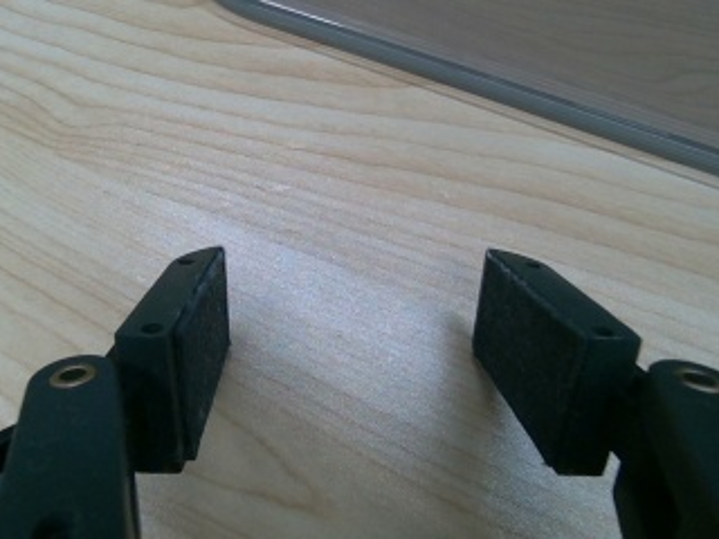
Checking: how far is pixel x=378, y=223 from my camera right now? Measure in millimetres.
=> From where the picture was taken, pixel x=378, y=223 is about 123 millimetres away.
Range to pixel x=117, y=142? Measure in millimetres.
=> Looking through the camera, pixel x=117, y=142 is about 129 millimetres away.
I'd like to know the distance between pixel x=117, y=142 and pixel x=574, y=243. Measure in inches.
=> Pixel x=574, y=243 lies at a distance from pixel x=117, y=142 of about 4.8 inches.
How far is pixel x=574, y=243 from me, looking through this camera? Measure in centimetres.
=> The camera sees pixel x=574, y=243 at a depth of 12.5 centimetres.
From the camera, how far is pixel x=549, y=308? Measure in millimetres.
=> The depth of pixel x=549, y=308 is 74 millimetres.
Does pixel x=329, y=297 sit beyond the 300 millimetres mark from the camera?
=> no
